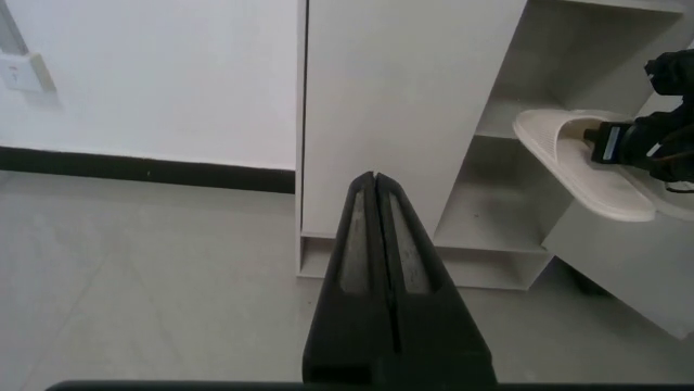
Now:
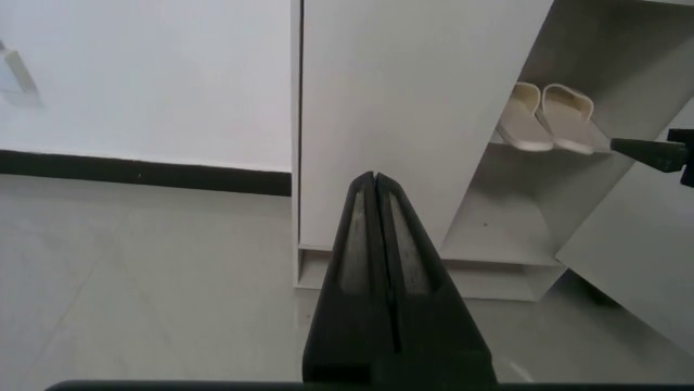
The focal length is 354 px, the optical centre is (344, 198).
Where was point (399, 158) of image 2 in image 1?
[394, 147]
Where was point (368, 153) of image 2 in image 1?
[365, 143]
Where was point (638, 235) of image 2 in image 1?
[614, 219]
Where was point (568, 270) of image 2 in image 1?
[555, 258]
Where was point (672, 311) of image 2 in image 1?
[646, 288]
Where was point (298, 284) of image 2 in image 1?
[300, 272]
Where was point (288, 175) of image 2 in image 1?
[292, 172]
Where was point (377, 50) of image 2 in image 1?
[373, 48]
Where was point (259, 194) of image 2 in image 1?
[262, 191]
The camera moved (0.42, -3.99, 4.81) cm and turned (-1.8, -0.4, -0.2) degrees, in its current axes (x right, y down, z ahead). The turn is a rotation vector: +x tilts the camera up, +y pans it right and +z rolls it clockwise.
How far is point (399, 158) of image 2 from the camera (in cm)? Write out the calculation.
In image 1: (394, 147)
Lens distortion: small
Corrected for the turn = (394, 147) rotated by (1.8, 0.4, 0.2) degrees = (397, 136)
Parallax in y = 136 − 158 = -22 px
Pixels from centre = 136 − 198 = -62 px
Depth = (focal length × move down − pixels from centre × move ahead) / parallax = (354 × (-3.99) − (-62) × 4.81) / (-22) = (-1412.46 − (-298.22)) / (-22) = -1114.24 / (-22) = 50.6 cm
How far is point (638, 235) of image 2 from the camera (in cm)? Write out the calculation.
In image 1: (614, 219)
Lens distortion: small
Corrected for the turn = (614, 219) rotated by (1.8, 0.4, 0.2) degrees = (617, 209)
Parallax in y = 209 − 235 = -26 px
Pixels from centre = 209 − 198 = 11 px
Depth = (focal length × move down − pixels from centre × move ahead) / parallax = (354 × (-3.99) − 11 × 4.81) / (-26) = (-1412.46 − 52.91) / (-26) = -1465.37 / (-26) = 56.4 cm
